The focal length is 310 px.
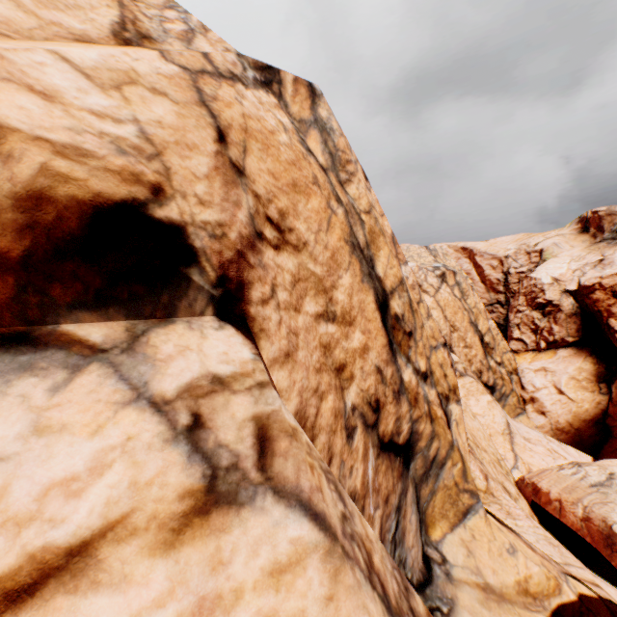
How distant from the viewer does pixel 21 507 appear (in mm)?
2172

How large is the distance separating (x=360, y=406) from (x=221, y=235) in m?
4.86

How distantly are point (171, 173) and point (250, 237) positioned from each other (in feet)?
4.79

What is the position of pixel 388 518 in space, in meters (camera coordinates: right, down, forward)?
(1.93, 5.03, 7.39)

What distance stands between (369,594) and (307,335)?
12.7 ft

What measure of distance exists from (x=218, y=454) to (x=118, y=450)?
2.65 ft

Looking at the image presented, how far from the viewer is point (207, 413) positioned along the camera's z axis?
2.97 metres

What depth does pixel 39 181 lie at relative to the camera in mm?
2820

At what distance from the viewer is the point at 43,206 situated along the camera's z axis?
2863 mm

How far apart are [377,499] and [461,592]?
479 cm

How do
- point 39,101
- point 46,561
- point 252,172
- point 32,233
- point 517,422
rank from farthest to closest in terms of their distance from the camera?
point 517,422 → point 252,172 → point 39,101 → point 32,233 → point 46,561

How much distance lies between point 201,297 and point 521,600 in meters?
12.3

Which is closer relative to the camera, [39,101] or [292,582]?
[292,582]

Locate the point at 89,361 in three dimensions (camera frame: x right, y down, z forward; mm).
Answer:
(-2162, 518, 3041)

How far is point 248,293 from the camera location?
459cm

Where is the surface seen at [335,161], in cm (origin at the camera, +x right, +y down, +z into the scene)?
(75, -415, 870)

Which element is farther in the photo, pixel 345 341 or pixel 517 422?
pixel 517 422

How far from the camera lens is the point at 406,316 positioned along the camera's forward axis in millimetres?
10008

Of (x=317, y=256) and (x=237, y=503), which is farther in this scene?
(x=317, y=256)

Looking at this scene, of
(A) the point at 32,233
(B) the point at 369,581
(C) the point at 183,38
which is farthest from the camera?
(C) the point at 183,38

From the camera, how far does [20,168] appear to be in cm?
278

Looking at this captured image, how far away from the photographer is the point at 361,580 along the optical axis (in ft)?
7.90

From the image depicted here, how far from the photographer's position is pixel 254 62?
721 cm
